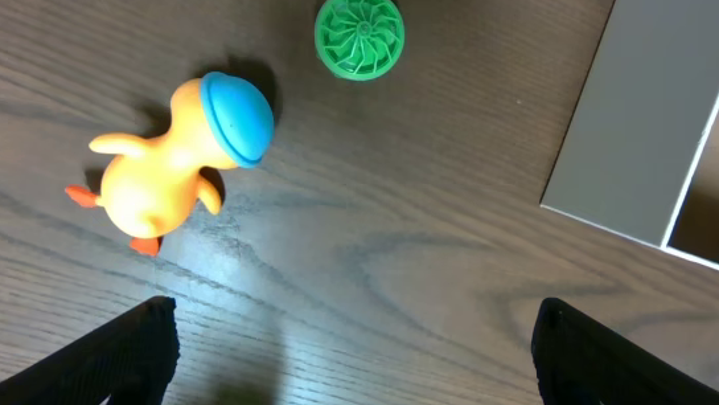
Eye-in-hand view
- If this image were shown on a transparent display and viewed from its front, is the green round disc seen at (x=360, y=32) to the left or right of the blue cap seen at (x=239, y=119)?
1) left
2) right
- 2)
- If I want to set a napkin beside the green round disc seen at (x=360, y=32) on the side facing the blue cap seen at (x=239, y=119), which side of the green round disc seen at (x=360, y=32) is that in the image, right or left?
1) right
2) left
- 2)
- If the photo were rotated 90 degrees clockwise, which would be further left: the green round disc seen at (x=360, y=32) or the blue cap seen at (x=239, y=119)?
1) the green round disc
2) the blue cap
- 2)
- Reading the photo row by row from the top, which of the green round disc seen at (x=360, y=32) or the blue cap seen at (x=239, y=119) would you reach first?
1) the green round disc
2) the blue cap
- 1)
